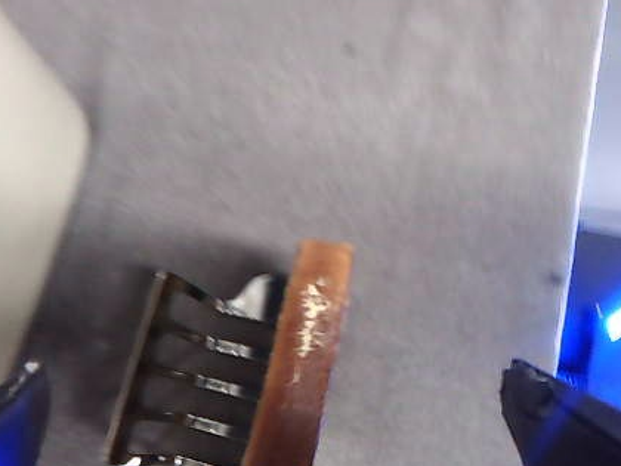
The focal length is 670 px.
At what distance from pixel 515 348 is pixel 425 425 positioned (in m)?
0.056

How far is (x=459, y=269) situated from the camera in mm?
331

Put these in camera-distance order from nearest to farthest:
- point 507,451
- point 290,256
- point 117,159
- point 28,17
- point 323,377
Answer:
point 323,377
point 507,451
point 290,256
point 117,159
point 28,17

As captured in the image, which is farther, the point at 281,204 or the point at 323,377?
the point at 281,204

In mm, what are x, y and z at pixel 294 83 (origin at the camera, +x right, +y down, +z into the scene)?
(-9, -81, 367)

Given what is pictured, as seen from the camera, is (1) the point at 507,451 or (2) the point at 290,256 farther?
(2) the point at 290,256

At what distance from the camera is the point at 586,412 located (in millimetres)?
94

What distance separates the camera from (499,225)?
0.336m

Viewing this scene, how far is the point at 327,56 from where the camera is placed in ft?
1.214

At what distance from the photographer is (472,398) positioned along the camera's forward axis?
314 mm

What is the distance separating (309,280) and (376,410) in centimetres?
14.5

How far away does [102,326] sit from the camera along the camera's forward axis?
1.108ft

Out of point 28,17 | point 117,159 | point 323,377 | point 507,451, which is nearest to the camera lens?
point 323,377

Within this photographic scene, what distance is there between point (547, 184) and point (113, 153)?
227 millimetres

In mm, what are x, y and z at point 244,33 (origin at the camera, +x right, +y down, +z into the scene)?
(-37, -112, 379)

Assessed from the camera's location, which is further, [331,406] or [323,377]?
[331,406]

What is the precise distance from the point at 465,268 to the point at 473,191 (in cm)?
4.0

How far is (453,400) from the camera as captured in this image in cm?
31.5

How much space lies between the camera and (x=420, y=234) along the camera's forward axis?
33.8cm

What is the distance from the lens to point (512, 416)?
0.382ft

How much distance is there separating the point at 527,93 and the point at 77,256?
0.248m

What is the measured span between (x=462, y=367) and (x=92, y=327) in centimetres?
18.4

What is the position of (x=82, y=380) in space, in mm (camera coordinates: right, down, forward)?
(-114, 74, 330)
